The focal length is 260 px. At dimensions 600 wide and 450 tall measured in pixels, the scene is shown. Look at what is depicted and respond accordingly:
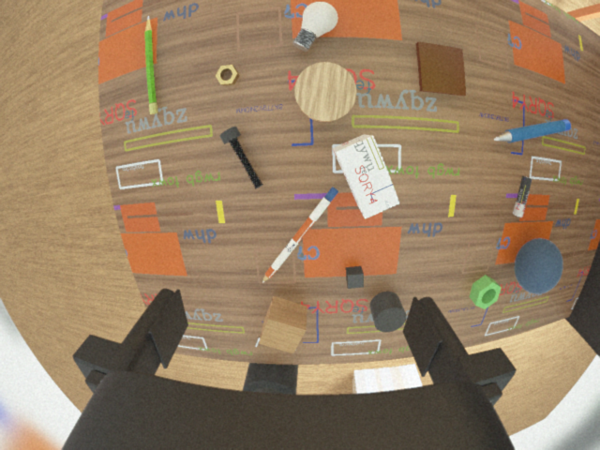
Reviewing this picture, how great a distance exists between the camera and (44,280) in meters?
1.606

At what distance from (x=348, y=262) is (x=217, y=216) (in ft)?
0.509

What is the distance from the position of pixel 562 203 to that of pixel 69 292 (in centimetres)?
279.5

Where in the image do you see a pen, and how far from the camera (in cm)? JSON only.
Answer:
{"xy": [301, 232], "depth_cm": 27.3}

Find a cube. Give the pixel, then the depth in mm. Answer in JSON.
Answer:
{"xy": [354, 277], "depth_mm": 278}

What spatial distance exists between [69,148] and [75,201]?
0.351 metres

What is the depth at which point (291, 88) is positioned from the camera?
230 millimetres

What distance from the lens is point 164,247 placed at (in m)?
0.299

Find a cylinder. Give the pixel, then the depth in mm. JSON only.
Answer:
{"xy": [325, 92], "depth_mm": 199}

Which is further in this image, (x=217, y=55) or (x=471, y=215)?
(x=471, y=215)

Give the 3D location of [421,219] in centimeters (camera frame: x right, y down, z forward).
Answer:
(13.4, -0.6, 27.0)

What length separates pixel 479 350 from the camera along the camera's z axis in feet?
5.194

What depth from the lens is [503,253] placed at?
11.00 inches

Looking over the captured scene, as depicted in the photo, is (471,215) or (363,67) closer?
(363,67)

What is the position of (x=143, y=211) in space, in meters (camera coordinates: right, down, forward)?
(-0.190, -0.017, 0.283)

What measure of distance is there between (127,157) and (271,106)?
18.2 centimetres

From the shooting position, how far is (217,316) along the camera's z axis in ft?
1.090

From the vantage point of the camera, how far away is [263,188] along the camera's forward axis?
26.7 cm

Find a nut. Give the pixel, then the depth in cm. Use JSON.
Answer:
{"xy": [222, 72], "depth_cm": 22.0}

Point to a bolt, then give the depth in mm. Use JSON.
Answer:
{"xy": [240, 152], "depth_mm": 241}

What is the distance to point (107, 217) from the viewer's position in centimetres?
132.4

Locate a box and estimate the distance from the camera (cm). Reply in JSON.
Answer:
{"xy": [367, 174], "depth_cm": 21.4}
